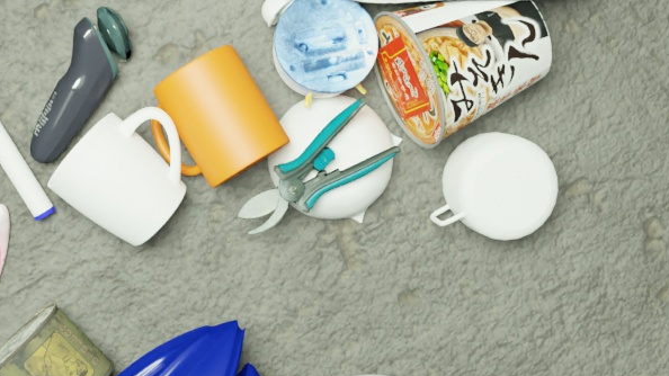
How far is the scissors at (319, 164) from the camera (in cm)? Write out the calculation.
Edges: (238, 215), (401, 138)
True size parallel to the image plane ≈ 15.2 cm
Apparent size = √((401 - 238)² + (215 - 138)²) = 180 px
Focal length ≈ 1030 px
Depth = focal length × true size / apparent size = 1030 × 15.2 / 180 = 87.0 cm
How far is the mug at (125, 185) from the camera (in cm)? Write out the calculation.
Edges: (169, 116), (88, 219)
True size parallel to the image plane ≈ 10.9 cm
Apparent size = √((169 - 88)² + (219 - 116)²) = 131 px
Depth = focal length × true size / apparent size = 1030 × 10.9 / 131 = 85.7 cm
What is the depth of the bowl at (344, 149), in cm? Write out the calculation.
Edges: (270, 158), (395, 157)
True size parallel to the image plane ≈ 11.0 cm
Apparent size = √((395 - 270)² + (158 - 157)²) = 125 px
Depth = focal length × true size / apparent size = 1030 × 11.0 / 125 = 90.6 cm
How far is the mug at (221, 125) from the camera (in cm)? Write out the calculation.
Edges: (182, 66), (245, 169)
True size parallel to the image plane ≈ 10.3 cm
Apparent size = √((245 - 182)² + (169 - 66)²) = 121 px
Depth = focal length × true size / apparent size = 1030 × 10.3 / 121 = 87.7 cm
